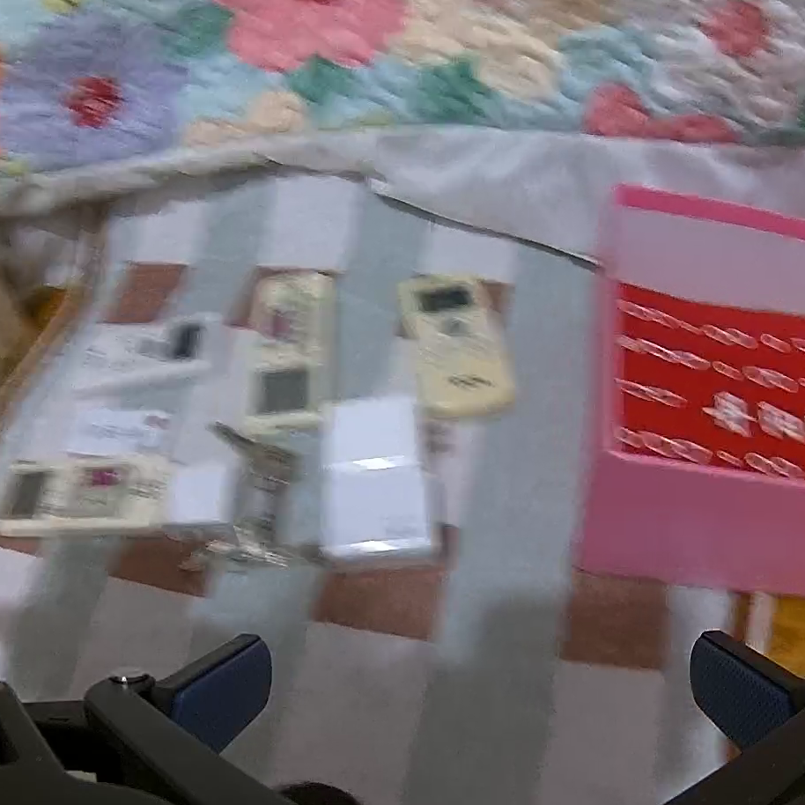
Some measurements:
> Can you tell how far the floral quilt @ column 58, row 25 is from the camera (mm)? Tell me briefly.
Approximately 315 millimetres.
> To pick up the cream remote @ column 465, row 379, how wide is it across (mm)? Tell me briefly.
56 millimetres or so.
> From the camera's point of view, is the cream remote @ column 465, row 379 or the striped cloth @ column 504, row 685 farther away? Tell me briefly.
the cream remote
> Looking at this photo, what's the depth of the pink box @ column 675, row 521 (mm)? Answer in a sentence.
The depth is 290 millimetres.
